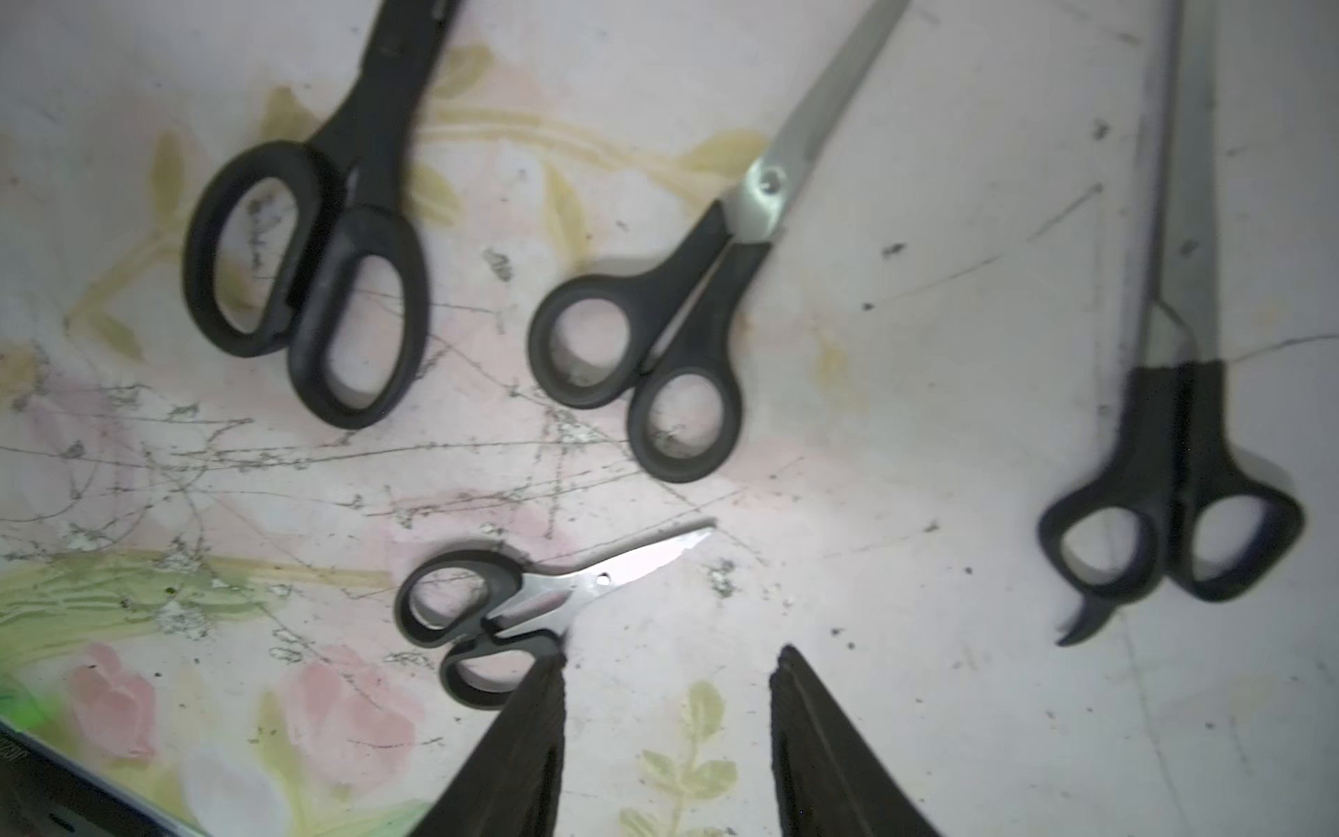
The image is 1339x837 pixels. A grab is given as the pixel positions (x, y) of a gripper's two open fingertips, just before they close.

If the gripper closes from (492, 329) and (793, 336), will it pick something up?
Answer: Yes

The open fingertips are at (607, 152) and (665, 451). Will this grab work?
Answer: No

